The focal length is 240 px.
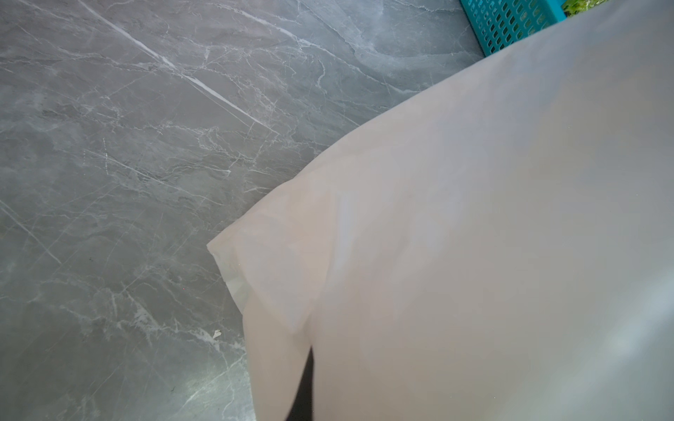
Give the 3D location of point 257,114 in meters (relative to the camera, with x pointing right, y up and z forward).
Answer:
(-0.087, 0.103, 0.284)

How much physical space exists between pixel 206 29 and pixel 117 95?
132 millimetres

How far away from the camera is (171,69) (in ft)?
0.936

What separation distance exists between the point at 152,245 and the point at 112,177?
0.082 meters

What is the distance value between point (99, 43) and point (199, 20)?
0.118 m

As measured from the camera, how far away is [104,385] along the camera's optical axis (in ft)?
0.663

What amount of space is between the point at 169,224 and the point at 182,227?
1.3 centimetres

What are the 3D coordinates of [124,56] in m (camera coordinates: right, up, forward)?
(-0.245, 0.167, 0.282)

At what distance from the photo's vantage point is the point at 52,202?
0.233 meters

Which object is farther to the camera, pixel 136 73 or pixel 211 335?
pixel 136 73

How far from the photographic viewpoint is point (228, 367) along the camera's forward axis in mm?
216

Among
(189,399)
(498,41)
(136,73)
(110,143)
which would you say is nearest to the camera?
(189,399)

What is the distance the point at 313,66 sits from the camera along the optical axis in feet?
1.022

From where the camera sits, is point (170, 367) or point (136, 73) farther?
point (136, 73)

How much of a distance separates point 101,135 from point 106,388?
9.08 inches

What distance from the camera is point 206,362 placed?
215 millimetres

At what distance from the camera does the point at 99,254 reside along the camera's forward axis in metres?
0.227

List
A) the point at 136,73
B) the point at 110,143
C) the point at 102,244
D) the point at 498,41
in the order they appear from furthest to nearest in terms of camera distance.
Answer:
the point at 498,41
the point at 136,73
the point at 110,143
the point at 102,244

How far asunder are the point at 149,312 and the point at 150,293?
0.052 feet

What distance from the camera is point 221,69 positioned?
29.4 cm

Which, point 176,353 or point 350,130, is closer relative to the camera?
point 176,353

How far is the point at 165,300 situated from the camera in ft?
0.734

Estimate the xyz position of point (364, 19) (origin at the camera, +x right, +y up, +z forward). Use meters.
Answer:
(0.050, 0.254, 0.344)
